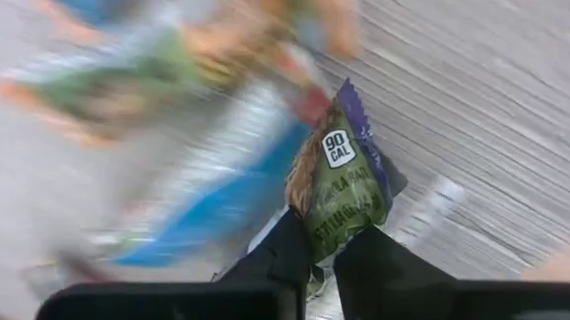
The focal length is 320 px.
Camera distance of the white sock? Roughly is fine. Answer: This image doesn't seem to have a white sock in it.
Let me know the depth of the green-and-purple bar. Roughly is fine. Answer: 9 cm
